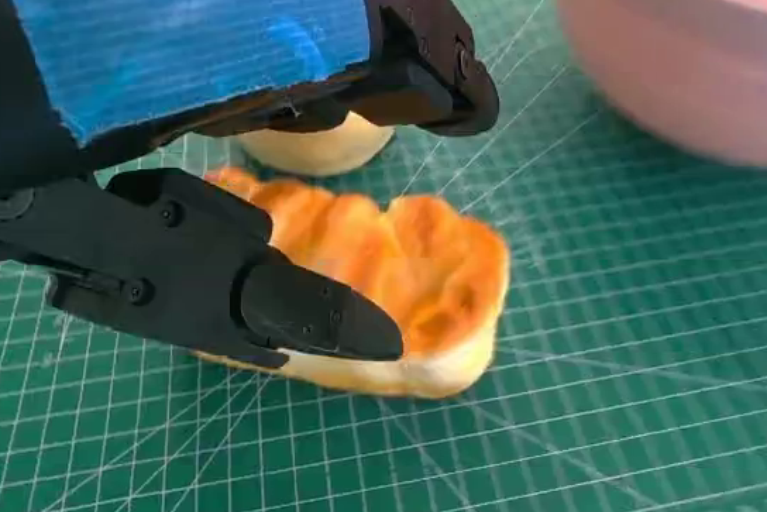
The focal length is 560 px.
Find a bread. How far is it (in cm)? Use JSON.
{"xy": [339, 150], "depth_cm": 22.6}
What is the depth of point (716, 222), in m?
0.216
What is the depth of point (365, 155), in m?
0.236
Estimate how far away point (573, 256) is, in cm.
20.8
